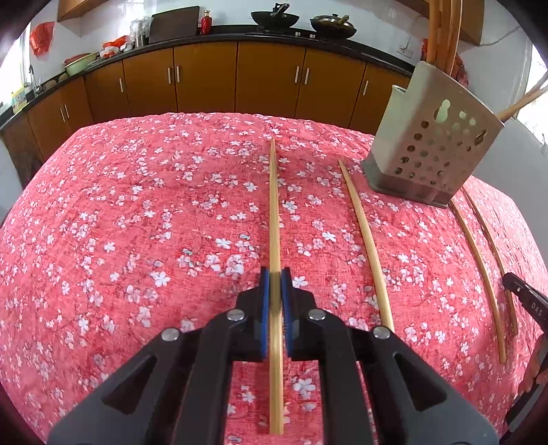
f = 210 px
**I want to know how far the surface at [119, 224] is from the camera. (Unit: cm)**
13.7 centimetres

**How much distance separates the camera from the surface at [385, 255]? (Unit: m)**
0.148 metres

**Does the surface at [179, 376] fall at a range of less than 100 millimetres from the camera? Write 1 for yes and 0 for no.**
1

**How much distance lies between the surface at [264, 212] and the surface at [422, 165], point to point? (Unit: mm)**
163 millimetres

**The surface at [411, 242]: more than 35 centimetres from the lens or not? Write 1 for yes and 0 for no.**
0

